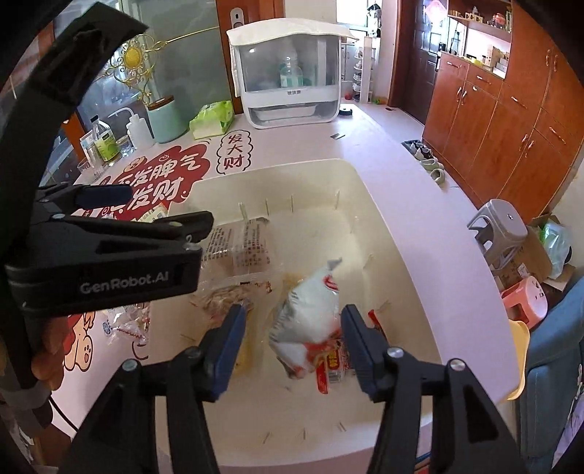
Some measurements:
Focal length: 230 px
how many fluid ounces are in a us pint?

there are 16 us fluid ounces in a us pint.

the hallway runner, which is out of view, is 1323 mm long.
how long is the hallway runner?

the hallway runner is 1323 mm long.

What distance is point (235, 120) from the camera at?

In this image, the depth of point (235, 120) is roughly 576 millimetres.

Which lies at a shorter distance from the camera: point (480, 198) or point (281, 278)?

In the comparison between point (480, 198) and point (281, 278), the closer to the camera is point (281, 278).

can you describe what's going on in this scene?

a black gripper is reaching in over a big open container that holds a few packets, one of them blurry. around it is a room with reddish-brown wooden cabinets, a stool and some bottles by the window.

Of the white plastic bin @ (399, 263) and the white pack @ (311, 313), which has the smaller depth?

Of the two, the white plastic bin @ (399, 263) and the white pack @ (311, 313), the one nearest the camera is the white pack.

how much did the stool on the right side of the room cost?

i can't tell what the stool cost from a photo.

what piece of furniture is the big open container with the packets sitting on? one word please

table

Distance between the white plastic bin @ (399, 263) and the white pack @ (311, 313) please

The direct distance between the white plastic bin @ (399, 263) and the white pack @ (311, 313) works out to 104 millimetres.

